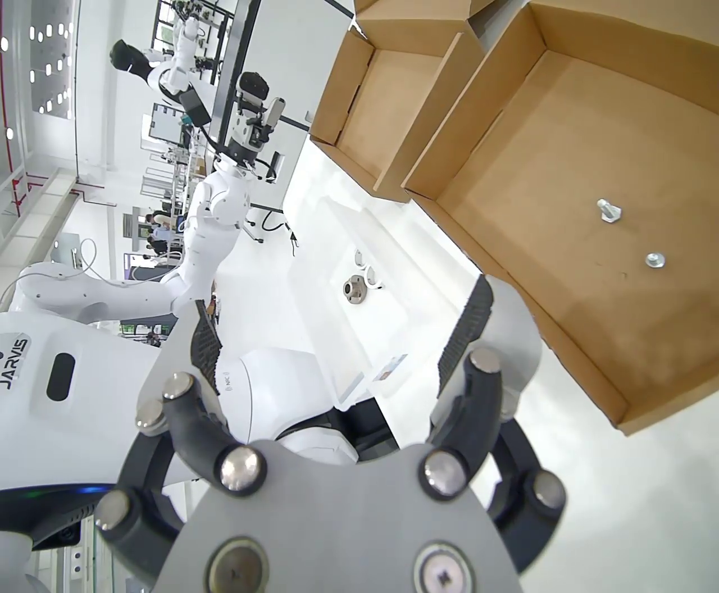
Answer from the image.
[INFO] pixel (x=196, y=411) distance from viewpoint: 7 centimetres.
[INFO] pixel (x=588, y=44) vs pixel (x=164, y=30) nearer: Pixel (x=588, y=44).
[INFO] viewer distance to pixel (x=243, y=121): 49 centimetres.
